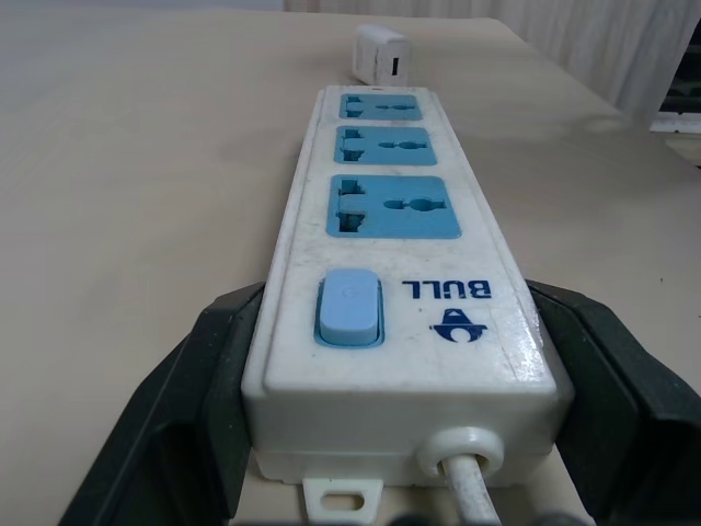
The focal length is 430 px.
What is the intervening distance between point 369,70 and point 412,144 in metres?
0.171

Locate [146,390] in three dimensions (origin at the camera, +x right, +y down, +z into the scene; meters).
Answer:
(-0.031, 0.019, 0.064)

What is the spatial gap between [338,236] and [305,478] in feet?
0.178

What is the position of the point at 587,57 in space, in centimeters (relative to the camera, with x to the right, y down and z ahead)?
(54.5, -48.0, 98.1)

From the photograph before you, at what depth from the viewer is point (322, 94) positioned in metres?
0.198

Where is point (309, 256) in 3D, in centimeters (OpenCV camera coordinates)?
(-0.9, -0.2, 9.9)

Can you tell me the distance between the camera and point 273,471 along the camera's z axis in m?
0.087

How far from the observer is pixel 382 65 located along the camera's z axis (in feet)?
0.938

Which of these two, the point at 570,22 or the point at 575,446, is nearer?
the point at 575,446

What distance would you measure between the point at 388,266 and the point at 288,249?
0.080 ft

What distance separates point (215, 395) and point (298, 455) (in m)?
0.028

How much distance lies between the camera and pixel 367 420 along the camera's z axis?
7.6cm

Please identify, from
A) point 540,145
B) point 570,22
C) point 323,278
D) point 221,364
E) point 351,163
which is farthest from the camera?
point 570,22

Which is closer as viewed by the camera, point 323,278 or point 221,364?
point 221,364

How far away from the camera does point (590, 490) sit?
6.9 cm

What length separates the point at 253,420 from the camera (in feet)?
0.250

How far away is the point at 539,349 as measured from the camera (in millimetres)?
78

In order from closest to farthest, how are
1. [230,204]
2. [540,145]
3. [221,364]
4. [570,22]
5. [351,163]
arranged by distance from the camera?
[221,364]
[351,163]
[230,204]
[540,145]
[570,22]

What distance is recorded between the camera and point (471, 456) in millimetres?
78

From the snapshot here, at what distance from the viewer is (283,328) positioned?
80mm

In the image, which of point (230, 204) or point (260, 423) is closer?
point (260, 423)

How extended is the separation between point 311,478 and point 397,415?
28 mm

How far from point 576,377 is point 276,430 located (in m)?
0.053
